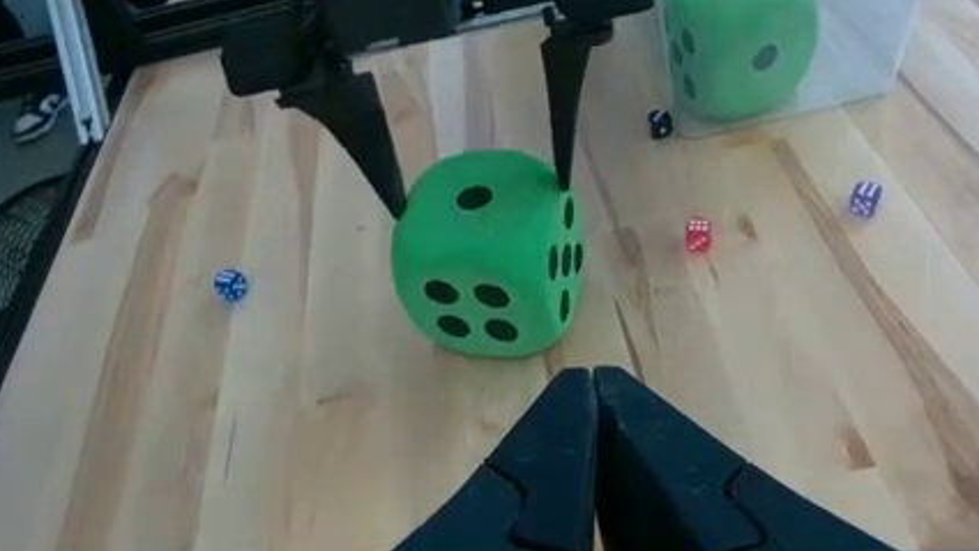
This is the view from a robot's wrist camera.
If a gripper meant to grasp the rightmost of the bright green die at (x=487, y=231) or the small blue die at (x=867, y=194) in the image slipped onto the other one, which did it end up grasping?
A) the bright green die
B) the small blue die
A
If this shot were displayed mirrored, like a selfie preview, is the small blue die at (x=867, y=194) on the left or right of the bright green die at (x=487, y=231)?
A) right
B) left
B
